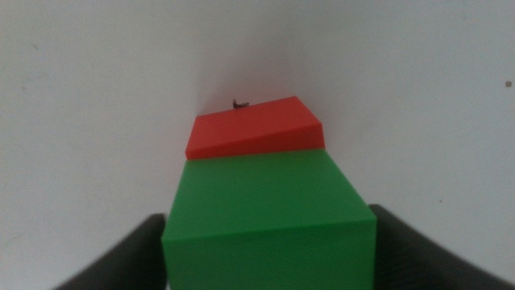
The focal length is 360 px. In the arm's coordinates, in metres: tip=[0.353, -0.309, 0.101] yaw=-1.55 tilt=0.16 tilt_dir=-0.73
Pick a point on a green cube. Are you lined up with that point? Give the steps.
Green cube: at (269, 217)
Spot straight below the gripper: (272, 234)
Error right in the picture ≈ -0.004 m
Error up in the picture ≈ 0.018 m
Picture right, in the arm's axes = (cos(yaw), sin(yaw)) = (cos(-1.55), sin(-1.55)) = (0.021, -1.000)
Picture up, in the arm's axes = (-sin(yaw), cos(yaw)) = (1.000, 0.021)
Move = error right × picture right + error up × picture up = -0.004 × (0.021, -1.000) + 0.018 × (1.000, 0.021) = (0.018, 0.004) m
Goal = tip + move = (0.353, -0.309) + (0.018, 0.004) = (0.371, -0.305) m
Distance to move = √(0.018² + 0.004²) = 0.018 m
Lined up (within 0.02 m)? 0.018 < 0.02, so yes
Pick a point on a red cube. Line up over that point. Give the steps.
Red cube: at (253, 130)
Spot straight below the gripper: (272, 234)
Error right in the picture ≈ -0.003 m
Error up in the picture ≈ 0.030 m
Picture right, in the arm's axes = (cos(yaw), sin(yaw)) = (cos(-1.55), sin(-1.55)) = (0.021, -1.000)
Picture up, in the arm's axes = (-sin(yaw), cos(yaw)) = (1.000, 0.021)
Move = error right × picture right + error up × picture up = -0.003 × (0.021, -1.000) + 0.030 × (1.000, 0.021) = (0.030, 0.004) m
Goal = tip + move = (0.353, -0.309) + (0.030, 0.004) = (0.383, -0.305) m
Distance to move = √(0.030² + 0.004²) = 0.030 m
Lined up before the move (within 0.02 m)? 0.030 ≥ 0.02, so no
